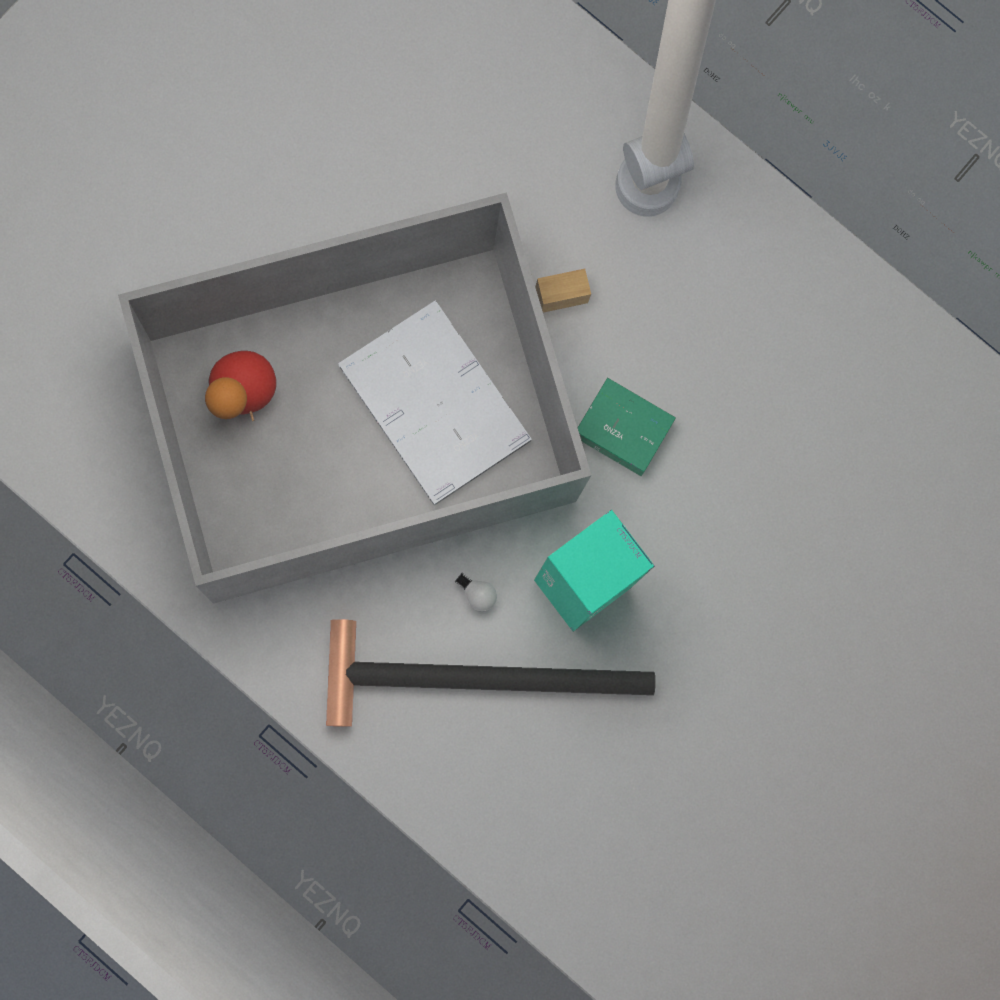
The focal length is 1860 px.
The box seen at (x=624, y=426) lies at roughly 6.5 ft from the camera.
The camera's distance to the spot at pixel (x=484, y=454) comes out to 6.5 ft.
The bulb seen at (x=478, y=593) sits 6.4 ft from the camera.
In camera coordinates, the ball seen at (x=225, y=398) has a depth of 6.2 ft.
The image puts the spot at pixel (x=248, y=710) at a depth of 9.2 ft.
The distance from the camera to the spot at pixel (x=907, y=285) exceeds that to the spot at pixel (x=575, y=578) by 0.9 ft.
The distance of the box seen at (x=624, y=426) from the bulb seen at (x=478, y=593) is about 0.8 ft.
